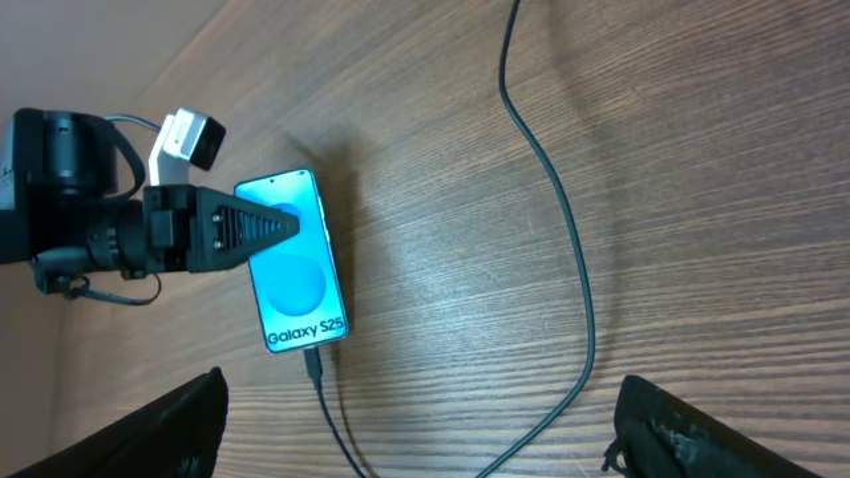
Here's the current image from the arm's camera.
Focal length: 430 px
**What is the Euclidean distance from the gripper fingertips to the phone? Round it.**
Around 28 cm to the phone.

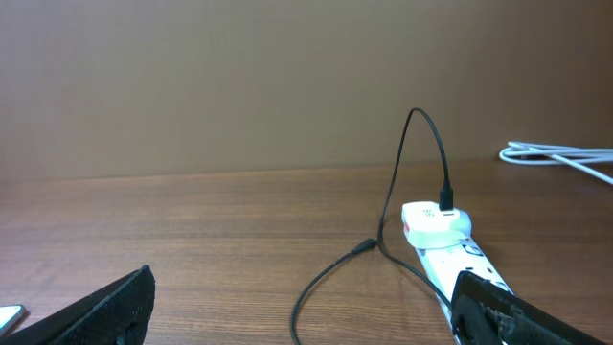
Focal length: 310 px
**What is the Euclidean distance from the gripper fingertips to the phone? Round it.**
Around 42 cm to the phone.

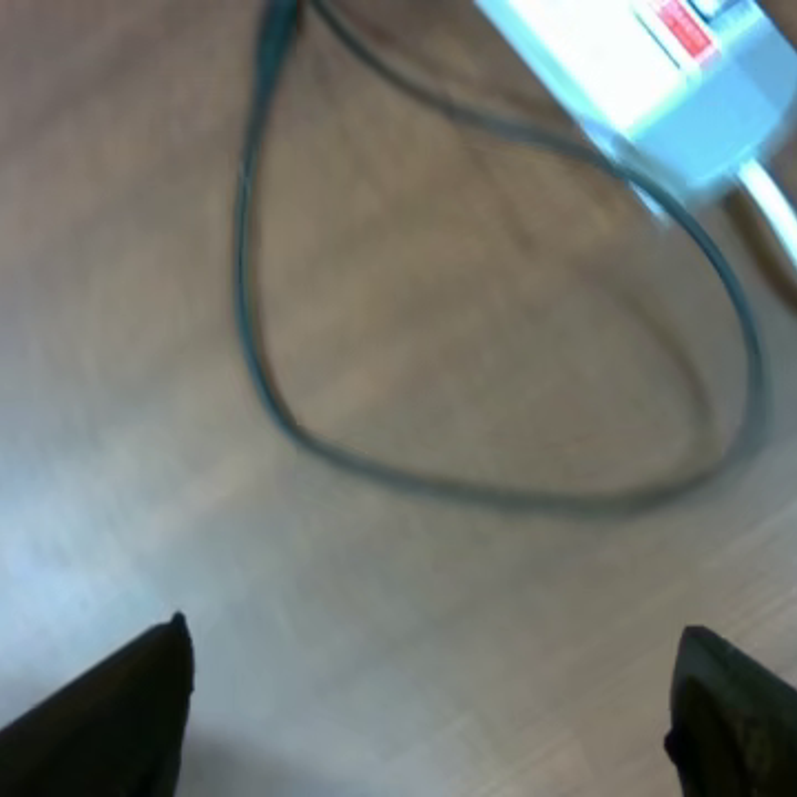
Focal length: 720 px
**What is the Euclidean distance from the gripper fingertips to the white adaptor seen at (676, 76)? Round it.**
Around 21 cm to the white adaptor seen at (676, 76).

